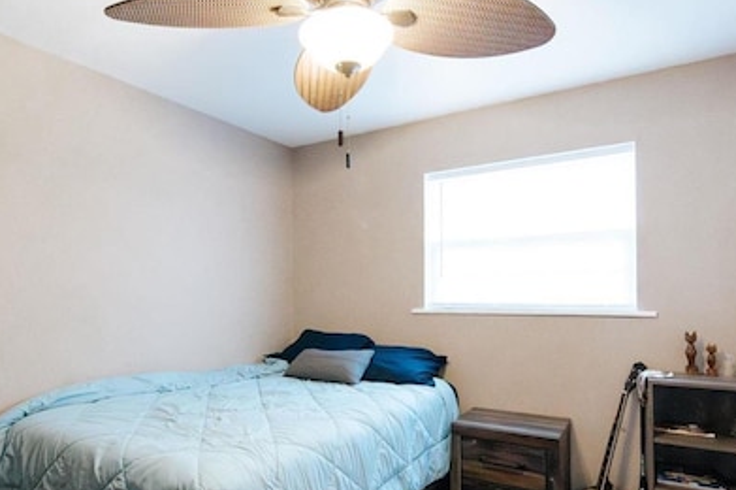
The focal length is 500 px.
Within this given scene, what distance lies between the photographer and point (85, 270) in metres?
2.48

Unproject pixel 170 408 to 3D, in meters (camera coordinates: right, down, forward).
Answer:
(-0.84, 0.70, 2.08)

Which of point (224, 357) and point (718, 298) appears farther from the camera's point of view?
point (224, 357)

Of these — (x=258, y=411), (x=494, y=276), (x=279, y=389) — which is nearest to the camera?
(x=258, y=411)

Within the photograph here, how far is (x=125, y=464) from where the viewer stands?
4.98 ft

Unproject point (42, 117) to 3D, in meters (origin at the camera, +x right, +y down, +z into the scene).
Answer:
(-1.51, -0.57, 2.39)

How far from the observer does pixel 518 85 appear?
2808mm

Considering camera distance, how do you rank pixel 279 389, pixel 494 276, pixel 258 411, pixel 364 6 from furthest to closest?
1. pixel 494 276
2. pixel 279 389
3. pixel 258 411
4. pixel 364 6

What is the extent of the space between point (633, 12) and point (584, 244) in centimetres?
118

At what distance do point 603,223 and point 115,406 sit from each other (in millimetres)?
2597

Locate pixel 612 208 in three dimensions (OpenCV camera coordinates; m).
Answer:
(1.34, -0.19, 2.74)

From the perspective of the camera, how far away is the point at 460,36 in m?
1.65

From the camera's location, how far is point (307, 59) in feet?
5.94

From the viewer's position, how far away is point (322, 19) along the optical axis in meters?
1.45

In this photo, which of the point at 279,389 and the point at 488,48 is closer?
the point at 488,48

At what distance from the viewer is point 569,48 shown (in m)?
2.40

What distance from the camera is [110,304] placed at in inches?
101

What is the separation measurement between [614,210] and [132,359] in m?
2.72

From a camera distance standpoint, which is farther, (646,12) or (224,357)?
(224,357)

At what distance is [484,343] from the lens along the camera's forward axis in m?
2.96

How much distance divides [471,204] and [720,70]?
1.40 meters

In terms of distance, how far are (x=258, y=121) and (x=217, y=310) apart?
1.25 metres

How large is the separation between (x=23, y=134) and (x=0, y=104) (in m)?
0.14
